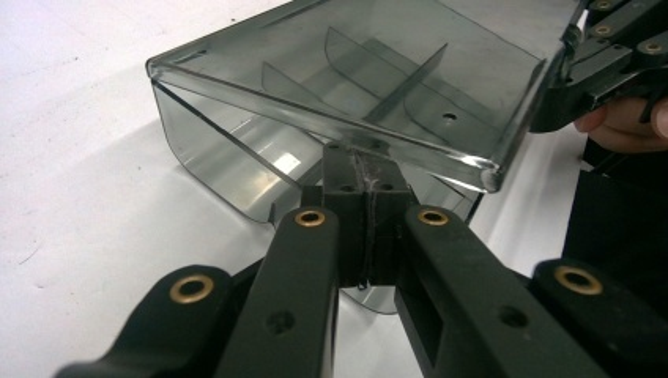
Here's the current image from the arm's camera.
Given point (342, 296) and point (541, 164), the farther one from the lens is point (541, 164).
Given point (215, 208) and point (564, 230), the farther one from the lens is point (564, 230).
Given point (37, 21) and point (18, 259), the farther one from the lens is point (37, 21).
